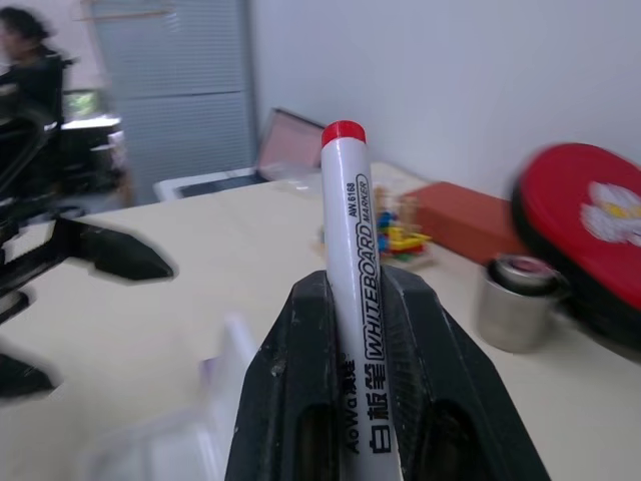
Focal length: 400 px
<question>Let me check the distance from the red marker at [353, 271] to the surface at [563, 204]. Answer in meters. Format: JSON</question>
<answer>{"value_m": 0.457}</answer>
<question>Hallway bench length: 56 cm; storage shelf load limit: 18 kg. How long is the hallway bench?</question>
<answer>The hallway bench is 56 cm long.</answer>
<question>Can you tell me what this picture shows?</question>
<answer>A dark gripper holds an upright pen-like item above a pale table, with various blurry objects and a person in the background.</answer>
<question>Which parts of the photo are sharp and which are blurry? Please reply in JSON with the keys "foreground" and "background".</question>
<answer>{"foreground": "mostly sharp", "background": "blurry"}</answer>
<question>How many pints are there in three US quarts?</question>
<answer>There are six pints in three US quarts.</answer>
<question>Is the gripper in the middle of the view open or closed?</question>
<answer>Closed around an object</answer>
